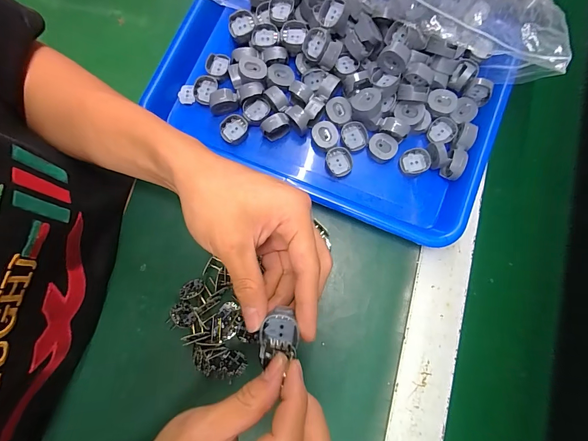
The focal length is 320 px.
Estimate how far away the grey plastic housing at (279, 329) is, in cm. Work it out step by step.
Edges: (283, 306), (283, 352)
Real size ≈ 2.9 cm
Size in pixels = 352 - 306 = 46 px
Depth = focal length * real size / size in pixels = 320 * 2.9 / 46 = 20.2 cm
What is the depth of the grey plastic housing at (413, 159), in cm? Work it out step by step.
Edges: (398, 162), (431, 162)
Real size ≈ 3.2 cm
Size in pixels = 431 - 398 = 33 px
Depth = focal length * real size / size in pixels = 320 * 3.2 / 33 = 31.0 cm
